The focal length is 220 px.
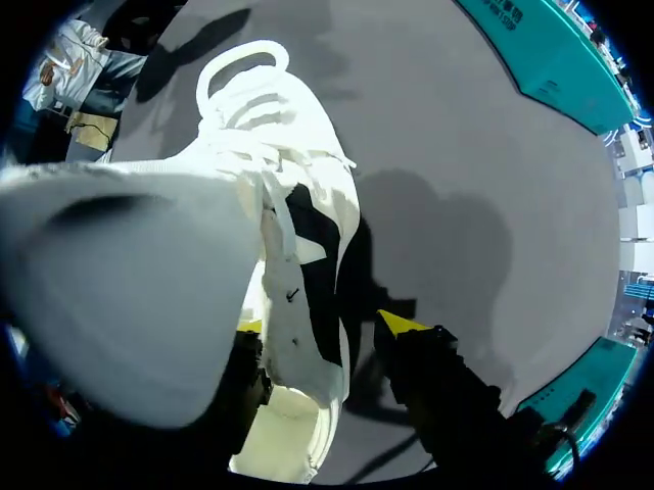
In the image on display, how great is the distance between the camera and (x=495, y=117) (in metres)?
0.152

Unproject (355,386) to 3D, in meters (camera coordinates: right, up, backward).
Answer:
(0.021, -0.136, -0.159)

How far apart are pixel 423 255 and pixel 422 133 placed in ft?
0.339

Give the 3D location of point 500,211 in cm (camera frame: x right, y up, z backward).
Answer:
(15.2, 2.1, -15.1)

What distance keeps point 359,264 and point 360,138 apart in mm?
102

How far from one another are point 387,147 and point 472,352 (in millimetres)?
202

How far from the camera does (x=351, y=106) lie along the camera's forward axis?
0.541 feet

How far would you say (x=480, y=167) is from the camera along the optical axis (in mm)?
153

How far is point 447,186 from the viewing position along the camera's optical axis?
157 millimetres

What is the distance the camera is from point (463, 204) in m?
0.155

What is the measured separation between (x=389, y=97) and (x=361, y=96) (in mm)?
26

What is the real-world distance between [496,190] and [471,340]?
0.455ft

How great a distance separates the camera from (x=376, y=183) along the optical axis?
0.162m

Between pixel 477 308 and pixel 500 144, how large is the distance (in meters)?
0.159

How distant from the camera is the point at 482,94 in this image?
0.153 metres

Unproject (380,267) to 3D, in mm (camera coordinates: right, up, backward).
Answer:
(37, -25, -160)

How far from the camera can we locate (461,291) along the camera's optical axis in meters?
0.153

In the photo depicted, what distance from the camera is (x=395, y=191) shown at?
0.526 ft
